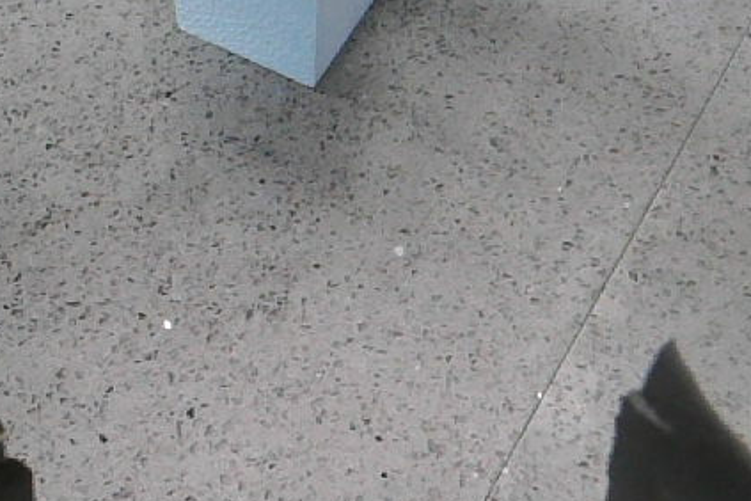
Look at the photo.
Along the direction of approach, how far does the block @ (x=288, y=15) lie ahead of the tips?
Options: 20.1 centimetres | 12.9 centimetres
20.1 centimetres
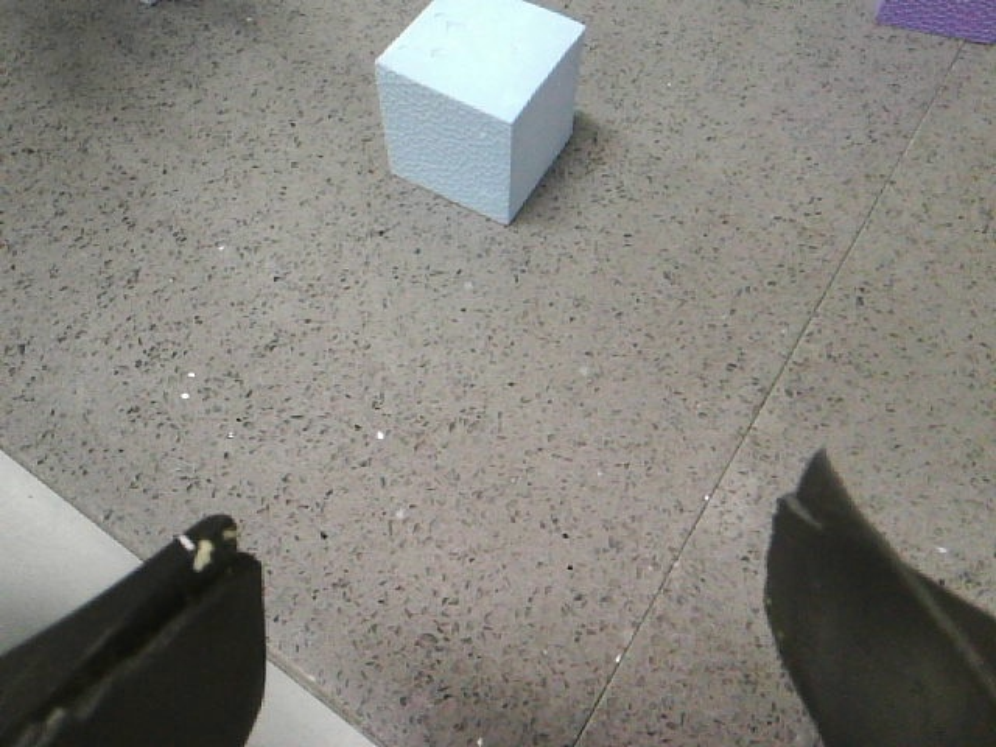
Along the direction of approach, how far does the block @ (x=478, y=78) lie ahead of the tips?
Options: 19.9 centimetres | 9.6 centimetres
19.9 centimetres
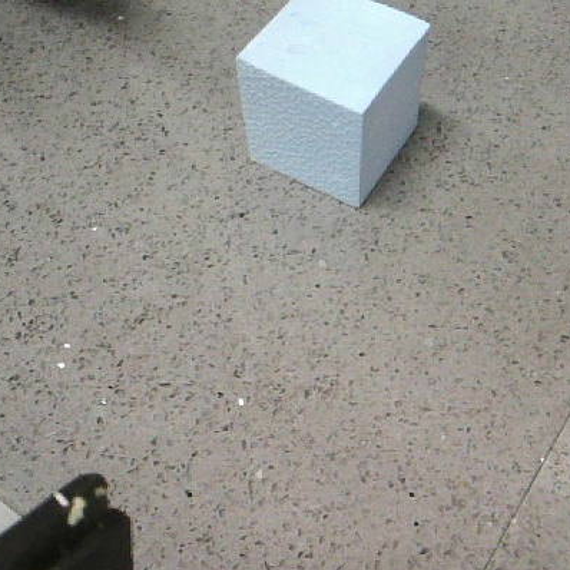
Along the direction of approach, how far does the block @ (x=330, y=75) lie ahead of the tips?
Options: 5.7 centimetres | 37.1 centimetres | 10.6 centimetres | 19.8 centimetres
19.8 centimetres
